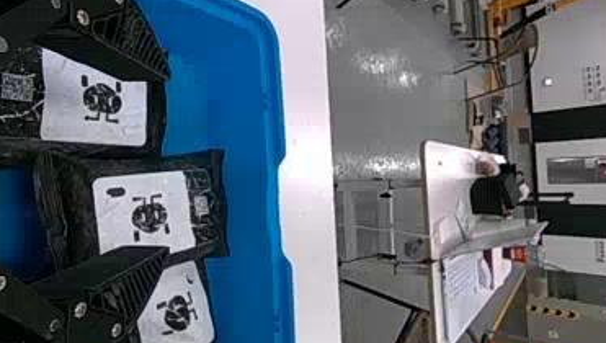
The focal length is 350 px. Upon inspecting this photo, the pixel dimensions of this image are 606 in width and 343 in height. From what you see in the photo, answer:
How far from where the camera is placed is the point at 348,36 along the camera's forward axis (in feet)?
6.86

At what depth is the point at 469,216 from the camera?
127.6cm

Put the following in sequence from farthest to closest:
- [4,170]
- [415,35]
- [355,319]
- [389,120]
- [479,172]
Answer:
[415,35]
[389,120]
[355,319]
[479,172]
[4,170]

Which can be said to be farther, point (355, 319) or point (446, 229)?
point (355, 319)

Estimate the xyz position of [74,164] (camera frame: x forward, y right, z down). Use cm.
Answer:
(20.5, -13.6, -0.4)

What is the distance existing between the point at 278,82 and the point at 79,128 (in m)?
0.15

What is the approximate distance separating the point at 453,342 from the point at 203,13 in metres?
1.12

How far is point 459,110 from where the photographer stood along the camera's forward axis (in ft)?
12.83

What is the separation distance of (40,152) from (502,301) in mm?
6421

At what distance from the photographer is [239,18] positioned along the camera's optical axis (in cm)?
26.2

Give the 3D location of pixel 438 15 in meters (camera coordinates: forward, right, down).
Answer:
(3.463, 1.331, -1.539)

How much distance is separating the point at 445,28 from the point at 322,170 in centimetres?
378.2

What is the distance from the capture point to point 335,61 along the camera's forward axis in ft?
6.50

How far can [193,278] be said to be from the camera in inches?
10.70

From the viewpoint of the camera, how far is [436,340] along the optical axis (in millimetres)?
966

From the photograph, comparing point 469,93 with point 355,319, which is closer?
point 355,319

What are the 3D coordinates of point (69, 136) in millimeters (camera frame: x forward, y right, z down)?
(208, -142, -21)

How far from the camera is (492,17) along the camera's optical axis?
5.33m

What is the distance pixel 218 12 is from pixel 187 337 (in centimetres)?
23.4

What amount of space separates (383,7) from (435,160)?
184.0 centimetres

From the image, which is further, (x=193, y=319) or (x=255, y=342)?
(x=255, y=342)

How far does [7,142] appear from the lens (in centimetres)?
18.5

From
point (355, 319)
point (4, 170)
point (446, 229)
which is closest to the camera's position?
point (4, 170)
